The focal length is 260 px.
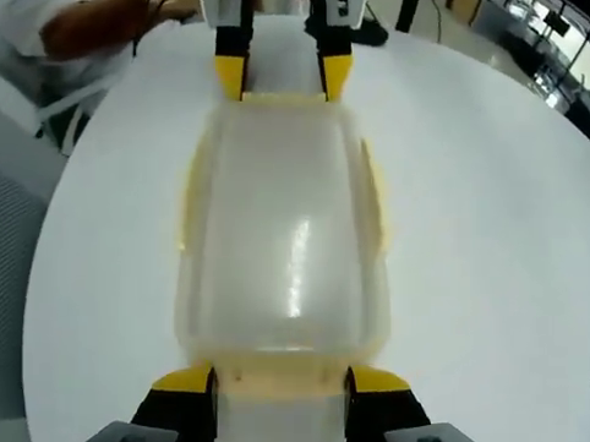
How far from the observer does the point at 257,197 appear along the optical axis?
6.14 inches

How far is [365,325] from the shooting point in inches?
5.08

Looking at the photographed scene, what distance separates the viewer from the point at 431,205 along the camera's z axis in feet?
0.537

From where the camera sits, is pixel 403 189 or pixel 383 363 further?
pixel 403 189

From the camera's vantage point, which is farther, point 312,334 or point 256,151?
point 256,151

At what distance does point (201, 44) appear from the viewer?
0.803ft

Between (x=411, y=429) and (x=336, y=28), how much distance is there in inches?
8.34

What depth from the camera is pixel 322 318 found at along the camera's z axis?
0.129 m

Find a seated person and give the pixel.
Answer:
[85, 5]

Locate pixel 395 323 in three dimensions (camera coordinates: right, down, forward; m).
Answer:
(0.058, 0.056, 0.130)

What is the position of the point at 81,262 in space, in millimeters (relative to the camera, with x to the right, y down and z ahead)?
(-147, 25, 133)

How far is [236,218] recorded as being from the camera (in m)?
0.150

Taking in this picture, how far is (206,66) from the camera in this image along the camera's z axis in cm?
22.0

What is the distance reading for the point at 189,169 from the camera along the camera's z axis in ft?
0.540

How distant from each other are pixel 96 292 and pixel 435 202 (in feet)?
0.778

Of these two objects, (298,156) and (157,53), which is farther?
(157,53)

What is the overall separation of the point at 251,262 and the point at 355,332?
68mm

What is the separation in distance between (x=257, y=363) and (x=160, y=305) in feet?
0.212
